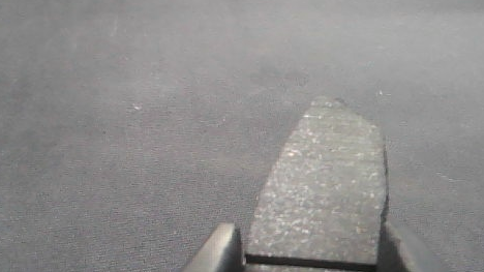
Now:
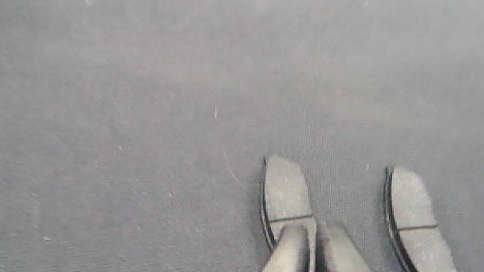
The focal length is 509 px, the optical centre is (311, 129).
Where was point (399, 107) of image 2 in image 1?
[423, 182]
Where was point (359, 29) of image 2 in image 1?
[377, 117]
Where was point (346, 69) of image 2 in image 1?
hidden
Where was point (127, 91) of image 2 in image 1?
[177, 182]
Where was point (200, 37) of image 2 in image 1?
[237, 132]
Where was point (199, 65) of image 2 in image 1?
[238, 156]
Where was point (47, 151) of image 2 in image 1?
[109, 237]
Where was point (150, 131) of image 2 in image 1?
[200, 215]
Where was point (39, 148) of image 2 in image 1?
[103, 235]
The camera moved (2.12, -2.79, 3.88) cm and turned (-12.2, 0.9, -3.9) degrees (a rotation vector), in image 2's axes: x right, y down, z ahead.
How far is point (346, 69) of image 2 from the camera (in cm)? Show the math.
In image 1: hidden, so can't triangulate
Estimated depth ≈ 47.9 cm
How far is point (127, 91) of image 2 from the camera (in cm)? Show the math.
In image 1: (177, 182)
Lens distortion: small
Corrected for the turn = (177, 182) rotated by (12.2, -0.9, 3.9) degrees = (168, 64)
Shift in x = 168 - 127 = 41 px
Pixels from centre = 168 - 311 = -143 px
Depth = (focal length * move right - pixels from centre * move ahead) / shift = (509 * 2.12 - (-143) * 3.88) / 41 = (1079.08 - (-554.84)) / 41 = 1633.92 / 41 = 39.9 cm
